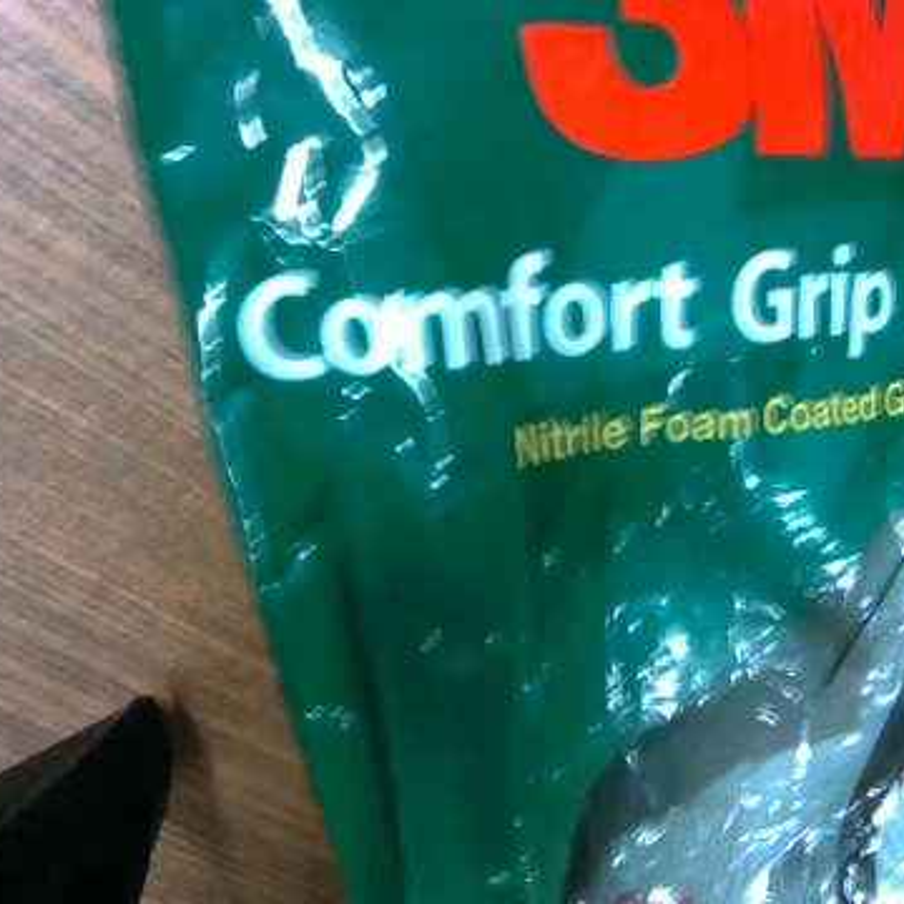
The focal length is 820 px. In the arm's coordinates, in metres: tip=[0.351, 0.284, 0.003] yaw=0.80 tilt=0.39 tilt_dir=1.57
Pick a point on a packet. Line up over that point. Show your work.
Packet: at (701, 290)
Where the gripper would land: (538, 717)
Gap right in the image ≈ 0.021 m
Gap up in the image ≈ 0.053 m
Image right, in the arm's axes = (cos(yaw), sin(yaw)) = (cos(0.80), sin(0.80)) = (0.697, 0.717)
Image up, in the arm's axes = (-sin(yaw), cos(yaw)) = (-0.717, 0.697)
Move = gap right × image right + gap up × image up = 0.021 × (0.697, 0.717) + 0.053 × (-0.717, 0.697) = (-0.023, 0.052) m
Goal = tip + move = (0.351, 0.284) + (-0.023, 0.052) = (0.328, 0.336) m
Distance to move = √((-0.023)² + 0.052²) = 0.057 m
Lined up to begin with (within 0.02 m)? 0.057 ≥ 0.02, so no
